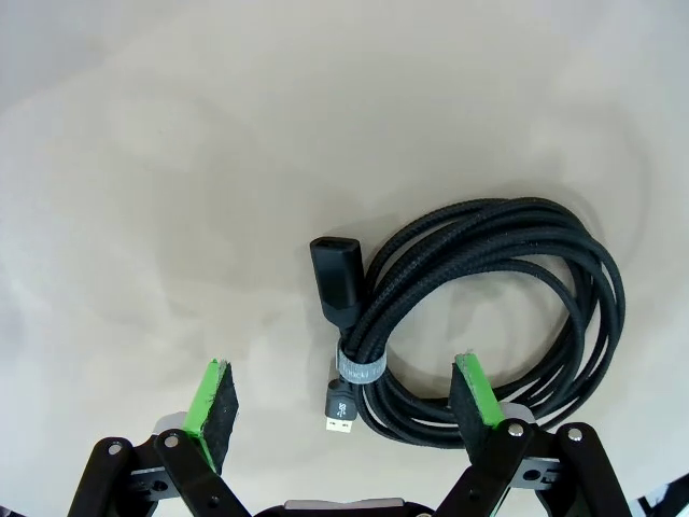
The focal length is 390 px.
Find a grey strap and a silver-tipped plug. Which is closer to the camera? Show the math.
Grey strap: at (357, 367), depth: about 14.2 cm
Silver-tipped plug: at (339, 414), depth: about 16.5 cm
Compare the depths: 14.2 < 16.5
Closer to the camera: grey strap
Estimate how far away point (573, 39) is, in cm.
11.0
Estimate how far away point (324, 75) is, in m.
0.114
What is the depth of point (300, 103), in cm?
11.8
